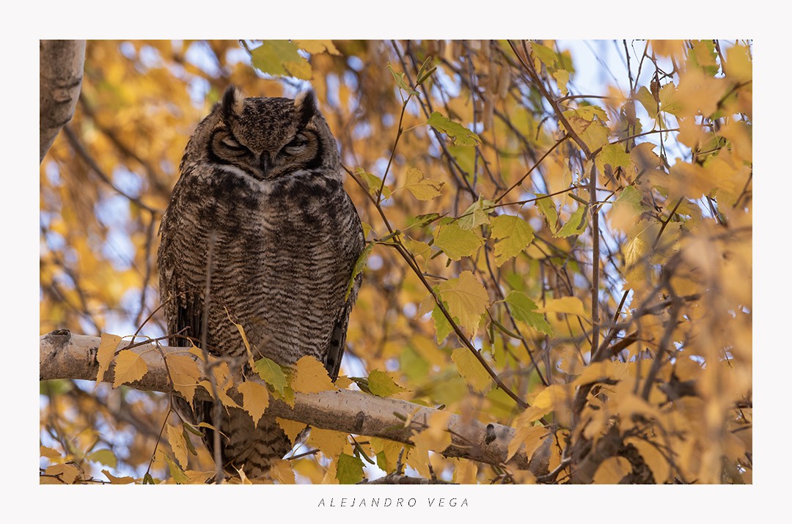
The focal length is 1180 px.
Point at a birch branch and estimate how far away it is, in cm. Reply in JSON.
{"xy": [308, 408], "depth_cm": 138.0}
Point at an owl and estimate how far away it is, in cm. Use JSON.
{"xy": [259, 254], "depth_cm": 144.1}
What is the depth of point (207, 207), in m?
1.433
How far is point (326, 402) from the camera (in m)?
1.377
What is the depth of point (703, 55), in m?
1.201
